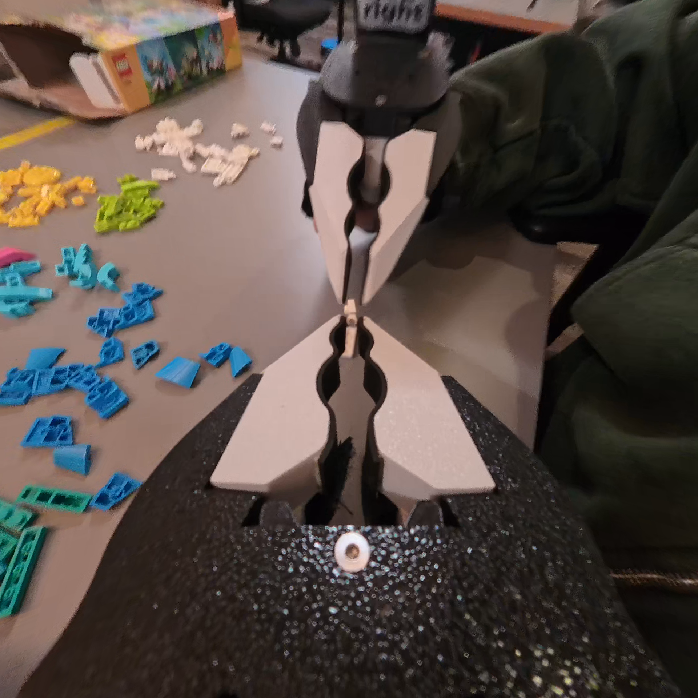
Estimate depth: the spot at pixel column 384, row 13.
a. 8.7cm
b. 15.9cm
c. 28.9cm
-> b
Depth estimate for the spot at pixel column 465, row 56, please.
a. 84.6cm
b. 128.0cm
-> b
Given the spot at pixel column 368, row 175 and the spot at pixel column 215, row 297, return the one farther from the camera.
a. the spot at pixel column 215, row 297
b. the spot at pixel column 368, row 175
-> a
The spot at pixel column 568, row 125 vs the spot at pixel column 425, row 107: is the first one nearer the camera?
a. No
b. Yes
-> a
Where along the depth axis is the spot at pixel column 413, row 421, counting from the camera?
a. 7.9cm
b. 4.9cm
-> a
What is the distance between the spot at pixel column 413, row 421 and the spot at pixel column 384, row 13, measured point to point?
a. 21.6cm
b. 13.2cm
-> a
